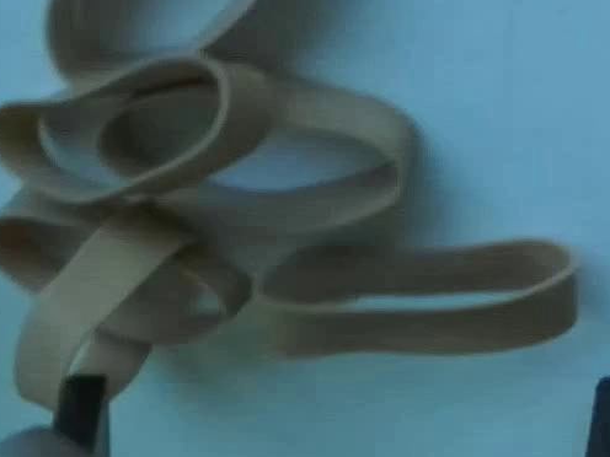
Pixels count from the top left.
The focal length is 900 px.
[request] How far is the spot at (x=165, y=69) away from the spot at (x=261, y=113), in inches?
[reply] 0.7 in
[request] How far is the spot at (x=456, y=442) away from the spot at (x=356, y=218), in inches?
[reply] 2.5 in
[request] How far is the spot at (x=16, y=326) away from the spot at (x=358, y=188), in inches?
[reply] 3.6 in
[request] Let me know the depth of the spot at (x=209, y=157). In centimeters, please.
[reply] 13.7 cm
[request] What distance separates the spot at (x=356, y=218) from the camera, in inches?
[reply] 6.1 in
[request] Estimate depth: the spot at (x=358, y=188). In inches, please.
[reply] 6.2 in
